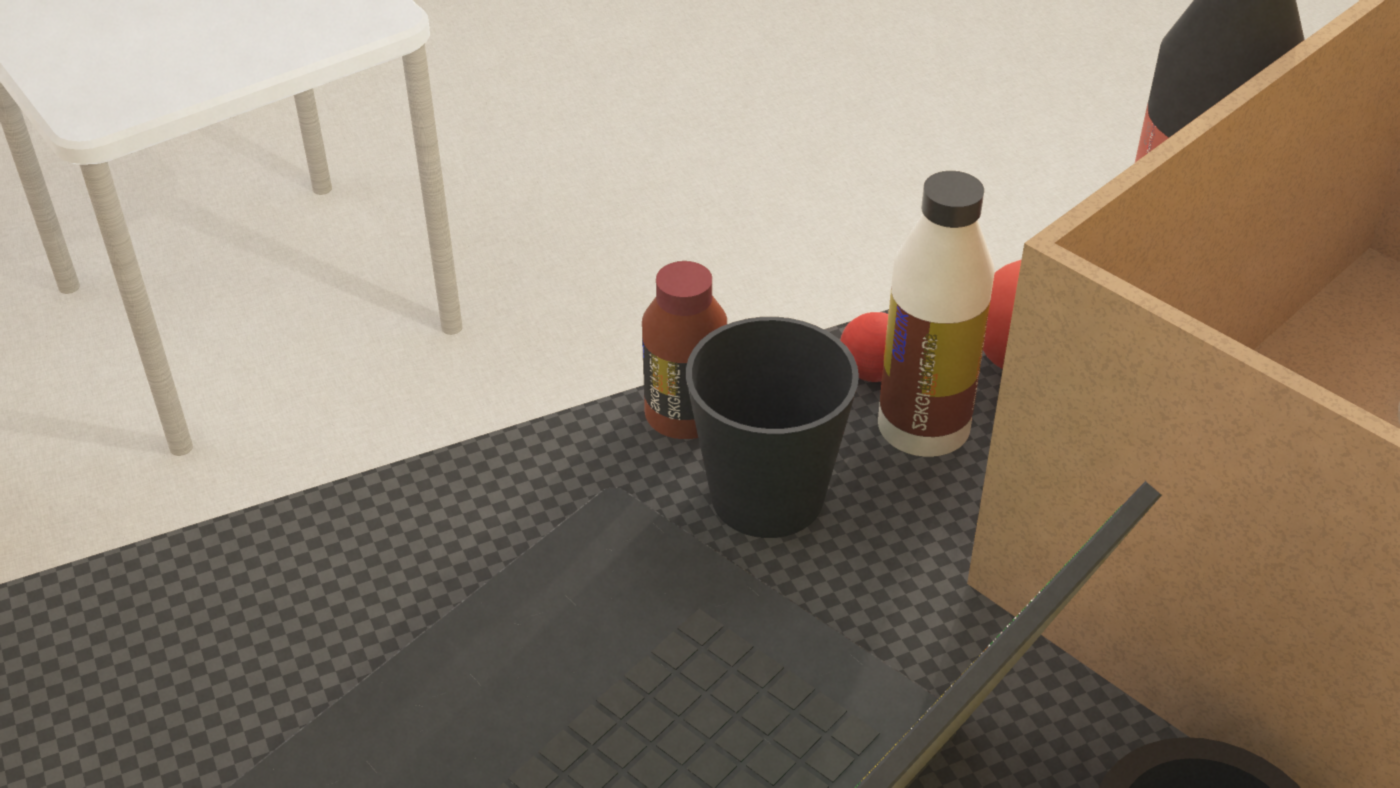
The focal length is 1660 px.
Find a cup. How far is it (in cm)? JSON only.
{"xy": [770, 394], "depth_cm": 88.4}
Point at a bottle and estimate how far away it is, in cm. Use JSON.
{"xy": [675, 342], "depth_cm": 87.5}
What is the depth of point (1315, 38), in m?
0.810
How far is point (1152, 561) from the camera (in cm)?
73.5
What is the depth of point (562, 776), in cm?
74.8
